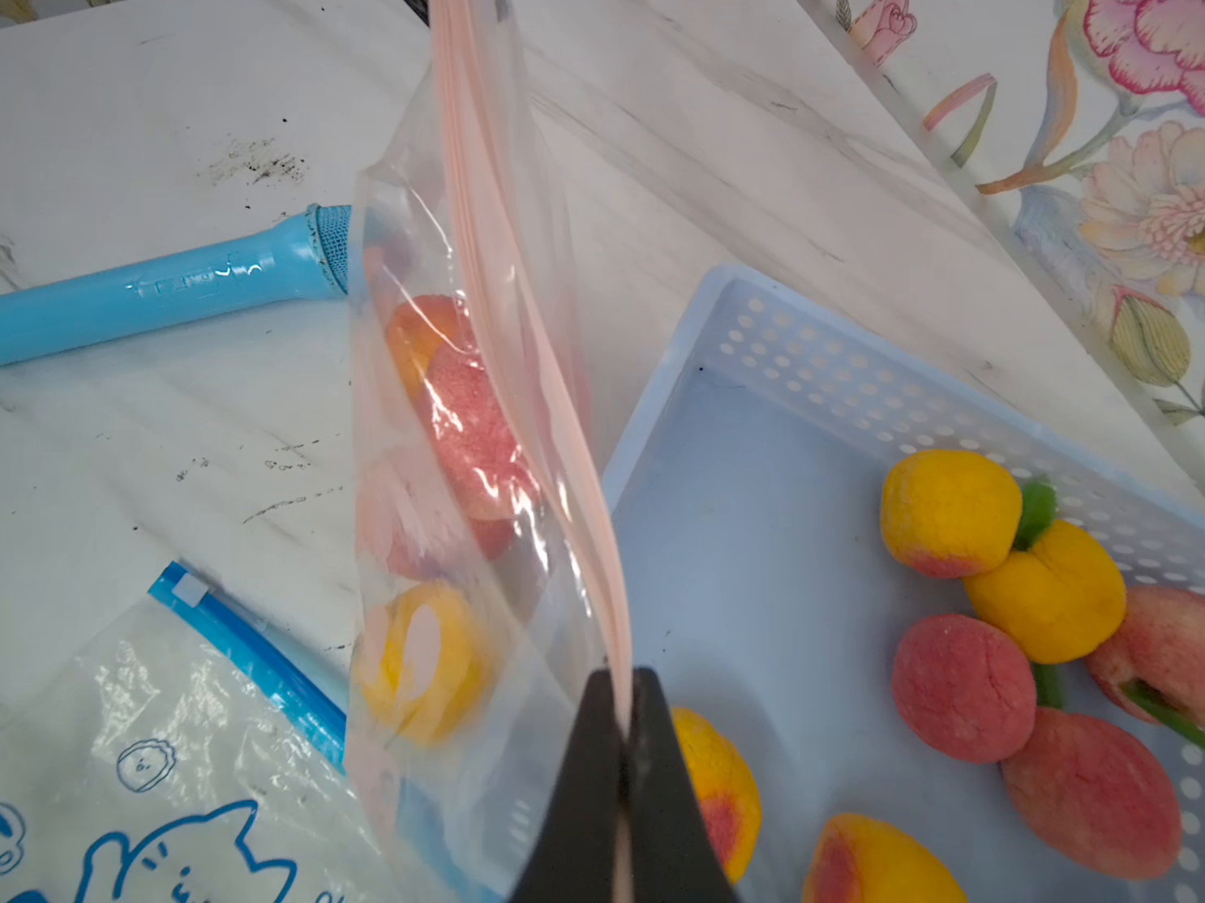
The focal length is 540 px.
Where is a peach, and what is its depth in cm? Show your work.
Pixel: (1093, 793)
Edges: (1062, 853), (1136, 739)
Apparent size = sqrt((1136 - 1062)^2 + (853 - 739)^2) = 136 px
True size: about 5.8 cm
Depth = focal length * true size / apparent size = 540 * 5.8 / 136 = 23.0 cm
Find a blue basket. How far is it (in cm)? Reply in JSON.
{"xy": [779, 414], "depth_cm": 33.1}
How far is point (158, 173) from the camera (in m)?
0.342
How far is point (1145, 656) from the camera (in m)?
0.262
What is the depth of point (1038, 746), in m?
0.253
